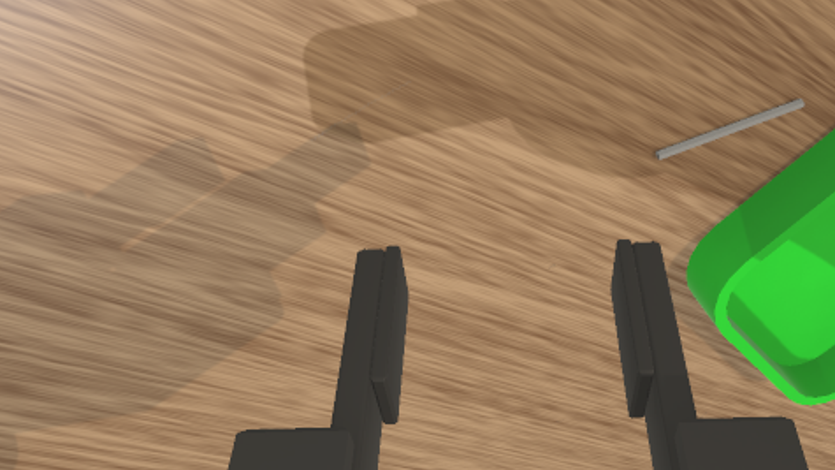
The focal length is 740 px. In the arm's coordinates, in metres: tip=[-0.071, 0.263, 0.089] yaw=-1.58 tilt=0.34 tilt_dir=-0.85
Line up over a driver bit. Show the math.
Driver bit: at (728, 129)
Going straight down, the gripper lands at: (426, 81)
Gap right in the image ≈ 0.090 m
Gap up in the image ≈ -0.028 m
Image right, in the arm's axes = (cos(yaw), sin(yaw)) = (cos(-1.58), sin(-1.58)) = (-0.009, -1.000)
Image up, in the arm's axes = (-sin(yaw), cos(yaw)) = (1.000, -0.009)
Move = gap right · image right + gap up · image up = 0.090 · (-0.009, -1.000) + (-0.028) · (1.000, -0.009) = (-0.029, -0.090) m
Goal = tip + move = (-0.071, 0.263) + (-0.029, -0.090) = (-0.100, 0.173) m
Distance to move = √((-0.029)² + (-0.090)²) = 0.095 m
Already lined up (within 0.02 m)? 0.095 ≥ 0.02, so no
